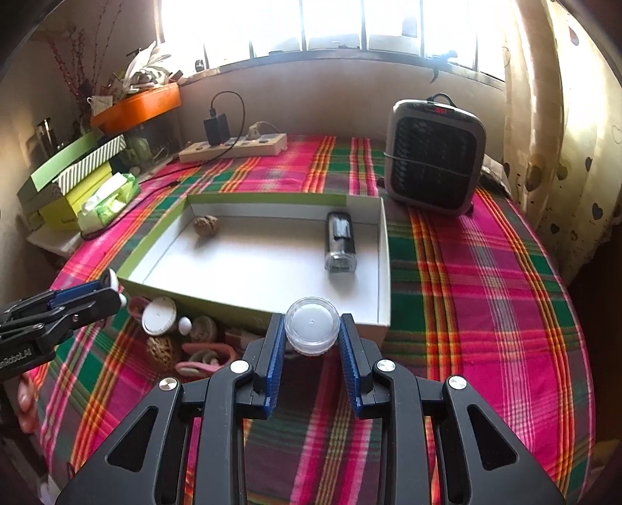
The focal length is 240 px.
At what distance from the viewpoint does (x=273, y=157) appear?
42.4 centimetres

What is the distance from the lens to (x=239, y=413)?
6.3cm

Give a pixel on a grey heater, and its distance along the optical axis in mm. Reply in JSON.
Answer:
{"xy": [435, 155], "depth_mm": 215}

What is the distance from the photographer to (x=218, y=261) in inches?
9.08

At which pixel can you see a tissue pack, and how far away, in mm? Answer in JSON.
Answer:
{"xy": [109, 202], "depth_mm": 314}

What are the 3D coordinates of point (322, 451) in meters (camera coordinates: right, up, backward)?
(0.008, -0.117, -0.112)

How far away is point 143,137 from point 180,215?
41.5cm

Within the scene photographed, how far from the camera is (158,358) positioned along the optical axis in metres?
0.136

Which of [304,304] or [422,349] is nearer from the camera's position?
[304,304]

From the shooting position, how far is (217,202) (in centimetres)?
27.3

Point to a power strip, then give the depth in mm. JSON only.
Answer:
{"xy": [233, 149], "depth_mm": 436}

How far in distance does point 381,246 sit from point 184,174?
0.420 metres

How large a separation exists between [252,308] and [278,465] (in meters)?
0.105

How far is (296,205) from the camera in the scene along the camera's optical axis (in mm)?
256

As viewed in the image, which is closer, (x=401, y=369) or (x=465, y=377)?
(x=401, y=369)

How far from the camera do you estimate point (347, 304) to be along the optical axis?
7.35 inches

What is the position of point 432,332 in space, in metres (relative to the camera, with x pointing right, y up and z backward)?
(0.096, -0.056, -0.163)

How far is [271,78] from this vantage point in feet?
1.492

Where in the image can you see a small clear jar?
[311,324]

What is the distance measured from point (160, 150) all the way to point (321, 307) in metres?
0.666

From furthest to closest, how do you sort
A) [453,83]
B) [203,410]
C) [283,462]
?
[453,83] → [283,462] → [203,410]
